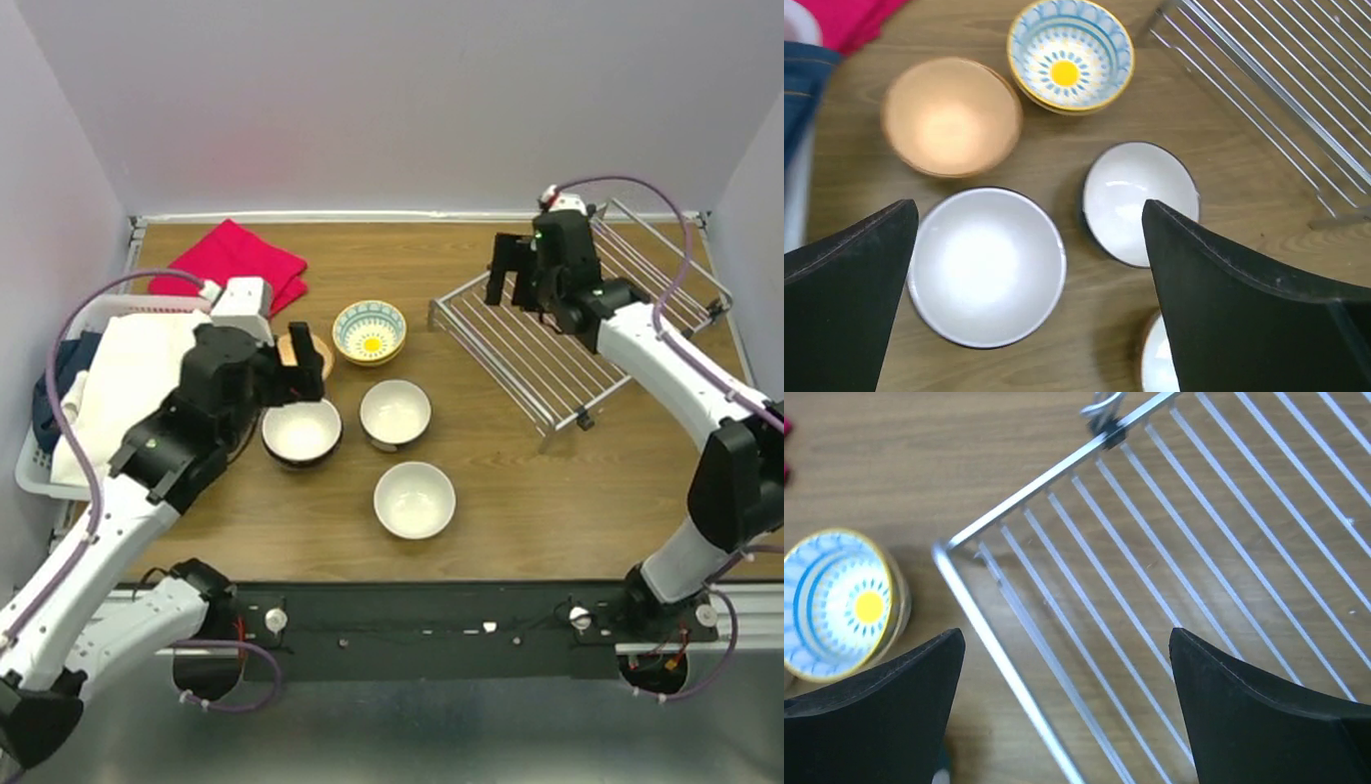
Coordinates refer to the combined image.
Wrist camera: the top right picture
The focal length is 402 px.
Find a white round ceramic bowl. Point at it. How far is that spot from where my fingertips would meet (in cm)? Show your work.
Where the fingertips would meet: pixel (1029, 210), depth ≈ 14.9 cm
White round ceramic bowl: pixel (984, 267), depth ≈ 35.1 cm
Forward = object depth − fingertip depth = 35.1 − 14.9 = 20.2 cm
Right of the fingertips ≈ -4.8 cm
Down from the fingertips ≈ 7.6 cm
Distance = √(forward² + right² + down²) = √(20.2² + (-4.8)² + 7.6²) = 22.1 cm
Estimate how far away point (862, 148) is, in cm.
38.0
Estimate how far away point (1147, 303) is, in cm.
39.3
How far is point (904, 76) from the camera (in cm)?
34.2
